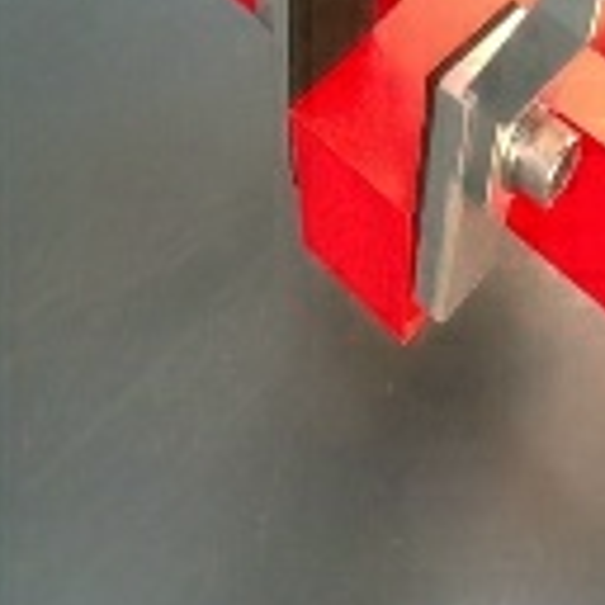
(1) How far away does pixel <527, 115> sit from the point where this was shot?
Solution: 120 millimetres
(2) From pixel <96, 191>, how far is pixel <267, 210>?
Solution: 62 millimetres
(3) Calculate the distance from pixel <172, 342> to pixel <479, 300>.
Solution: 99 millimetres
(4) camera to pixel <96, 191> longer than camera to pixel <404, 465>?
Solution: yes
(5) How much is the distance from pixel <87, 588> to pixel <404, 465>?
Solution: 96 millimetres
